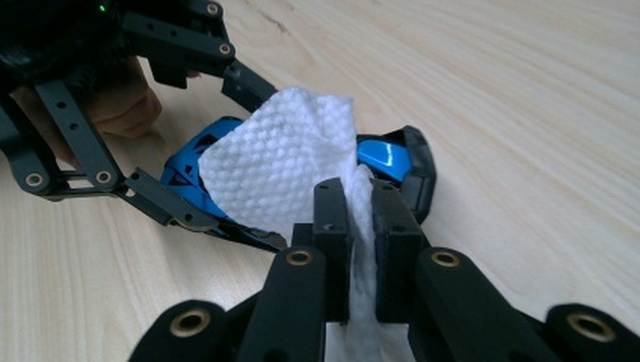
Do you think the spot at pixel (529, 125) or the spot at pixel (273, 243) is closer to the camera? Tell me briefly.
The spot at pixel (273, 243), it seems.
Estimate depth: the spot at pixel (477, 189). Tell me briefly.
Looks like 0.166 m.
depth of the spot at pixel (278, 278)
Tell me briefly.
0.062 m from the camera.
